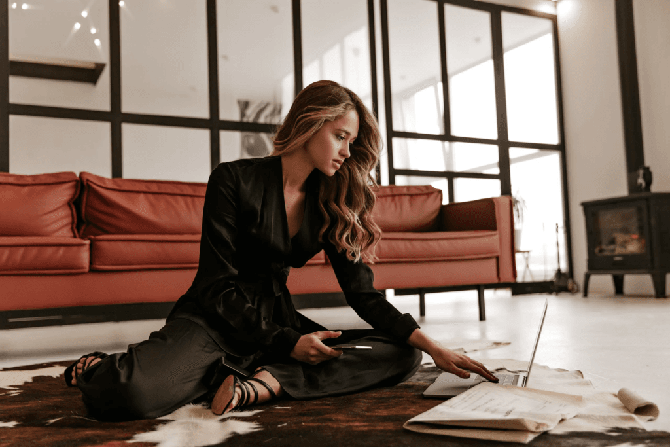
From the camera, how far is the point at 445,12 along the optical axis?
5.39m

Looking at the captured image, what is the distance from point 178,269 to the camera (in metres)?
2.45

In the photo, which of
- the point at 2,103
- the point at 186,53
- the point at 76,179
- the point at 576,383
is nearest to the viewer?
the point at 576,383

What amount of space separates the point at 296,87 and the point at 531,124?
2.72m

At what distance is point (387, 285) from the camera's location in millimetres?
2900

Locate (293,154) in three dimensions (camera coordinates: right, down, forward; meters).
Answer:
(-0.12, -0.20, 1.51)

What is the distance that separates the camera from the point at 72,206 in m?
2.70

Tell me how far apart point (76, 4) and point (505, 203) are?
343cm

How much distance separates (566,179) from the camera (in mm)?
5707

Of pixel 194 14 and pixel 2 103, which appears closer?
pixel 2 103

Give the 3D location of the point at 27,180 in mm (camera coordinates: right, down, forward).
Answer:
(-1577, -218, 2658)

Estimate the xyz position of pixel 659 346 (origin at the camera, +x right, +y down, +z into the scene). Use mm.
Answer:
(1253, 475, 1998)

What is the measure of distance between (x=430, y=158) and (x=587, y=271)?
1.79m

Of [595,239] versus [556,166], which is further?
[556,166]

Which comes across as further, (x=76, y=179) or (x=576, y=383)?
(x=76, y=179)

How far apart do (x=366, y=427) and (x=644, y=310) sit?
9.80 ft

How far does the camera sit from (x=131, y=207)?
2.75 metres

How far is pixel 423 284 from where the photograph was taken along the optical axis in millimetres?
3008

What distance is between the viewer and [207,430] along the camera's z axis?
1.03 metres

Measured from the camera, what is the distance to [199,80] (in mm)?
4285

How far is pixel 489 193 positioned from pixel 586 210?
95 centimetres

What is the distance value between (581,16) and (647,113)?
4.57 ft

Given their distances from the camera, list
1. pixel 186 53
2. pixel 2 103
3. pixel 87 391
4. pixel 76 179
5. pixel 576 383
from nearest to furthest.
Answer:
pixel 87 391, pixel 576 383, pixel 76 179, pixel 2 103, pixel 186 53
